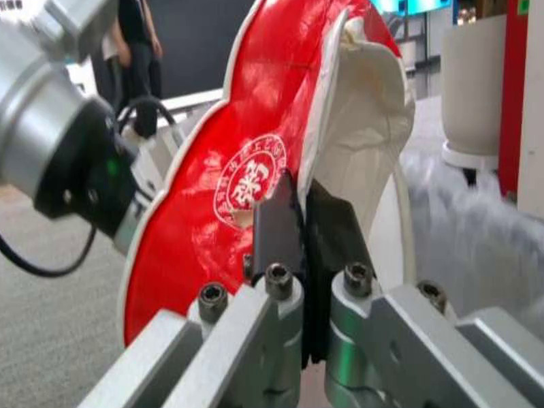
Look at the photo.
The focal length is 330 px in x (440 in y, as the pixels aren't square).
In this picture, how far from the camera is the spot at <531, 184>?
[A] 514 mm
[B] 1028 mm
B

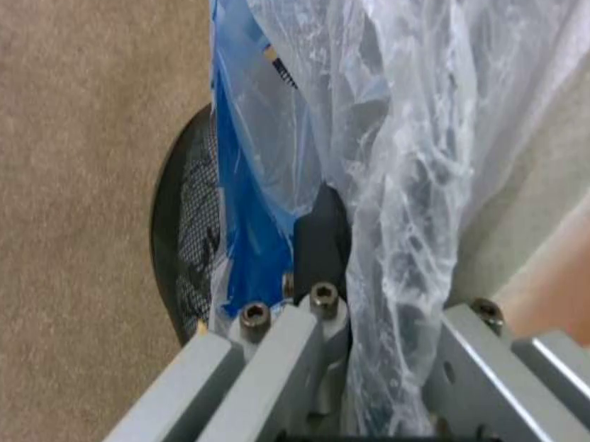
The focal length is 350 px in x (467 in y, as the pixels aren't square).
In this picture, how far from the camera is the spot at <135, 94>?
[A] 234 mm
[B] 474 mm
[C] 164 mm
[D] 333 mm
B

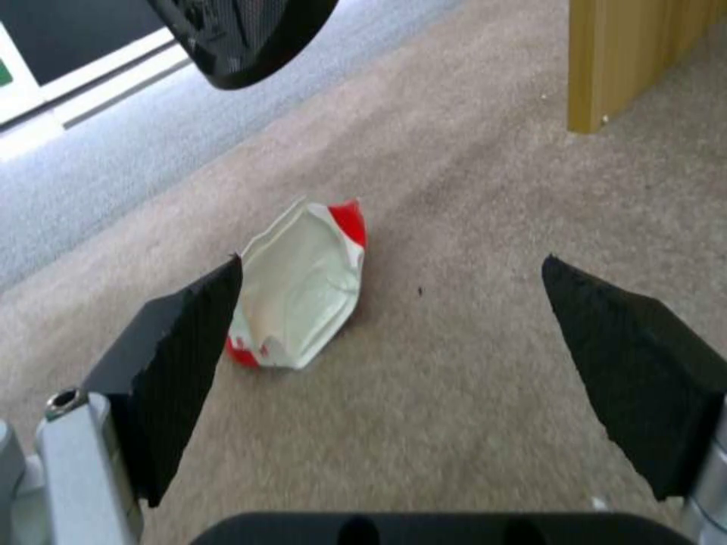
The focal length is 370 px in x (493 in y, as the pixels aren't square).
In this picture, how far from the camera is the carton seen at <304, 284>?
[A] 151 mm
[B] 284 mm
B

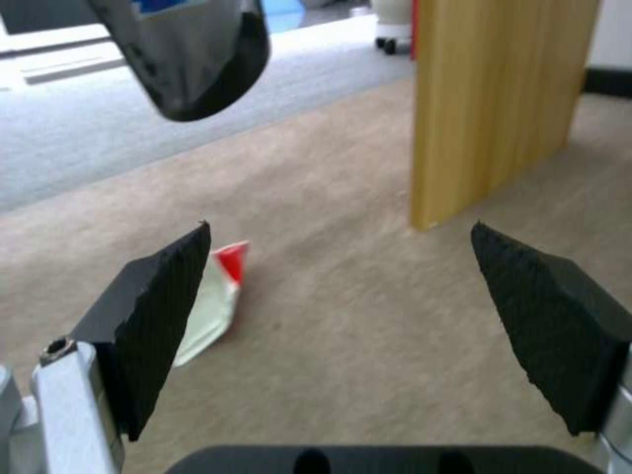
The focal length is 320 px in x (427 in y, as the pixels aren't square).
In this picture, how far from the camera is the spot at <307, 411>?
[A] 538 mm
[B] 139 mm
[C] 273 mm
C

